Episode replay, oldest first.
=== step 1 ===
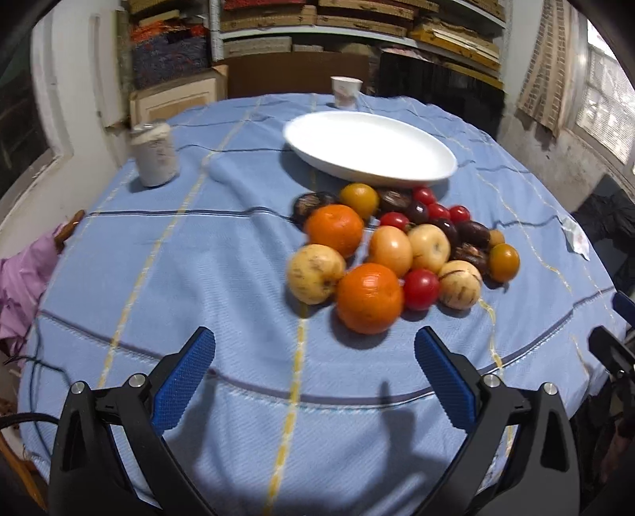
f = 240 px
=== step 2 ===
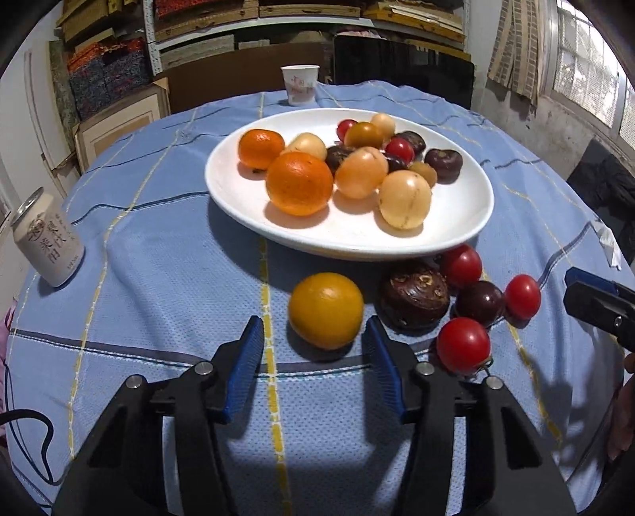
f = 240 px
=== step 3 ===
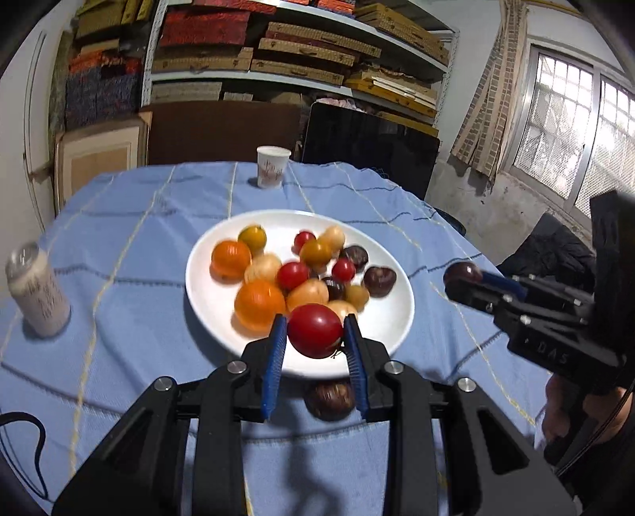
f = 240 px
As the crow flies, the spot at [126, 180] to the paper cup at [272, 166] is 352 mm.
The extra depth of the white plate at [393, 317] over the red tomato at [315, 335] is 142 mm.
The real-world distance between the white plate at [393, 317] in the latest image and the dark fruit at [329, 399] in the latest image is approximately 123 mm.
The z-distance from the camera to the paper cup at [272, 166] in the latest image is 466 mm.
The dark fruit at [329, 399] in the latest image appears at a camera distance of 169 mm.
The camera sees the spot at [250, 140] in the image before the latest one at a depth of 188 mm.
